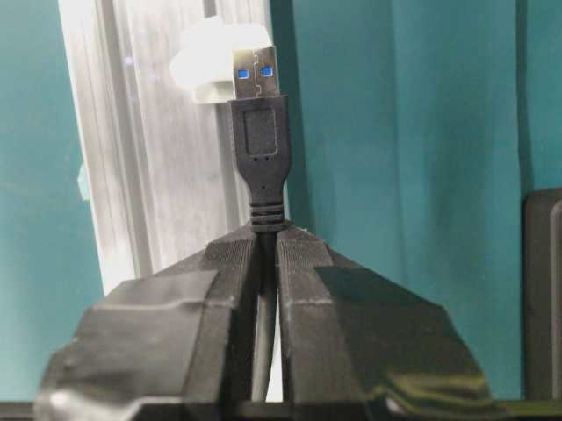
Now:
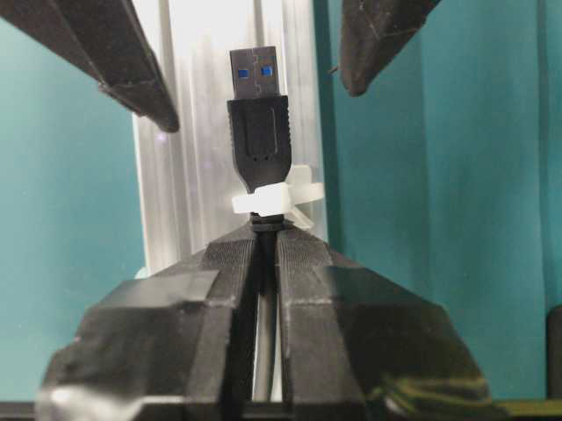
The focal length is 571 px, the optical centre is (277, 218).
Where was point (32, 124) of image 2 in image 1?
out of view
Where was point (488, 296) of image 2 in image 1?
[460, 182]
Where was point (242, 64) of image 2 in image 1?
moved
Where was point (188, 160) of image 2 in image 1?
[123, 30]
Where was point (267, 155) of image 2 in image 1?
moved
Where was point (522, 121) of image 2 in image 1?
out of view
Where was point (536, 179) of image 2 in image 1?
[513, 50]
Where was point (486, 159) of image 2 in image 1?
[457, 29]
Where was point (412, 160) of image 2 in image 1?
[375, 31]
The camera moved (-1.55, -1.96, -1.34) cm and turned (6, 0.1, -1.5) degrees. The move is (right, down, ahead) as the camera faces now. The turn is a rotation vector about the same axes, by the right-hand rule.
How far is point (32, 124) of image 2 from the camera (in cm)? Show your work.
In image 1: out of view, so can't triangulate
Estimated depth ≈ 19.8 cm
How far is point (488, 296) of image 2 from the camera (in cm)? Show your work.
In image 1: (460, 182)
Lens distortion: small
Without the rotation = (460, 182) rotated by (-6, -0.1, 1.5) degrees = (459, 247)
Disparity in y = 247 - 296 = -49 px
Pixels from centre = 247 - 218 = 29 px
Depth = (focal length × move down - pixels from centre × move ahead) / disparity = (571 × (-1.96) - 29 × (-1.34)) / (-49) = (-1119.16 - (-38.86)) / (-49) = -1080.3 / (-49) = 22.0 cm
